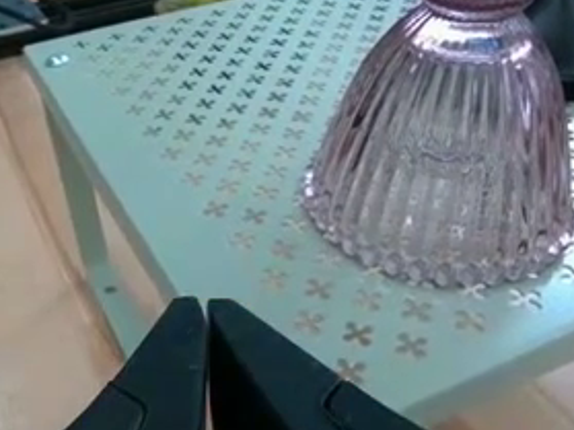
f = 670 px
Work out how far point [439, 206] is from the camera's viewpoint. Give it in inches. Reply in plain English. I'd say 6.3 inches.
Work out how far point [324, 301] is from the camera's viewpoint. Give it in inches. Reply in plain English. I'd say 6.4 inches.
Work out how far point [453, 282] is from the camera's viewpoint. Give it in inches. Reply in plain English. I'd say 6.5 inches.
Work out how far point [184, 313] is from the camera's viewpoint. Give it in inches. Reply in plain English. I'd say 3.8 inches.
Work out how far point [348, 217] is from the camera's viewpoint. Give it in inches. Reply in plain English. I'd say 6.9 inches.
